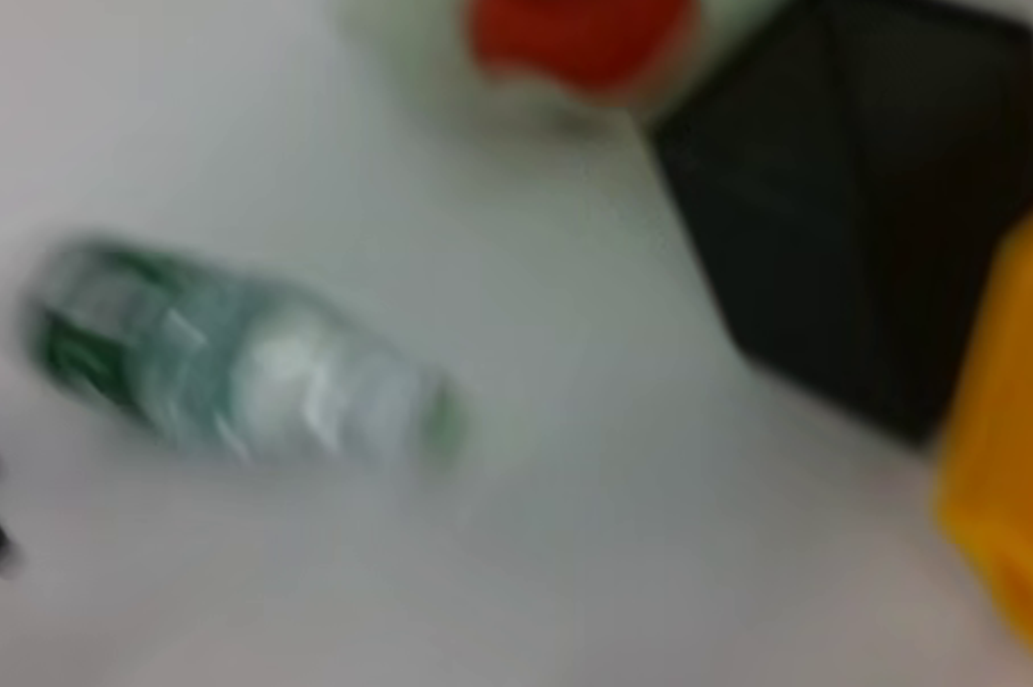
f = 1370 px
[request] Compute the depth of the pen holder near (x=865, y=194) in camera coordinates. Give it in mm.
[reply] approx. 316 mm
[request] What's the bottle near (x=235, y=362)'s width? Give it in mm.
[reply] approx. 59 mm
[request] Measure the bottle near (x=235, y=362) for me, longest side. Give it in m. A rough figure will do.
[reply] approx. 0.15 m
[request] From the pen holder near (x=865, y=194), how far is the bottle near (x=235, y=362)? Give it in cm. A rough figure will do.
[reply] approx. 20 cm
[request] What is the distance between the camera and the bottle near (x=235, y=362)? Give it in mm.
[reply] approx. 411 mm
